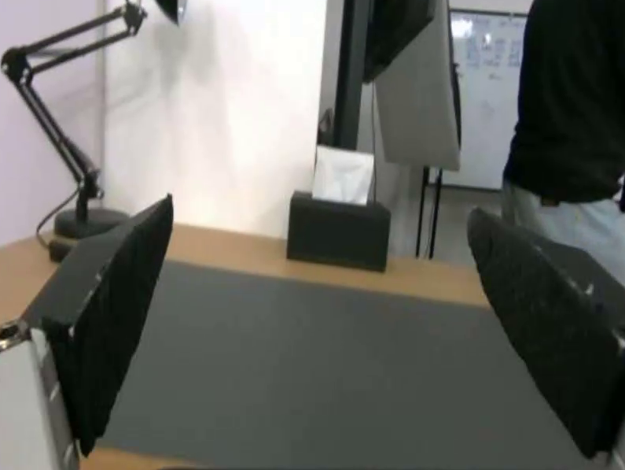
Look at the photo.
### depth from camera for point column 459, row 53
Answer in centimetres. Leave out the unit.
273.5

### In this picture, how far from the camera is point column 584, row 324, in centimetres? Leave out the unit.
8.6

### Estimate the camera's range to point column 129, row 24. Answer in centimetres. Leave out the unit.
69.7

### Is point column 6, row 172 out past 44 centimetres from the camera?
Yes

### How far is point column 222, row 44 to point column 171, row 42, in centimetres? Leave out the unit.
11.8

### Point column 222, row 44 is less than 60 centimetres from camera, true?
No

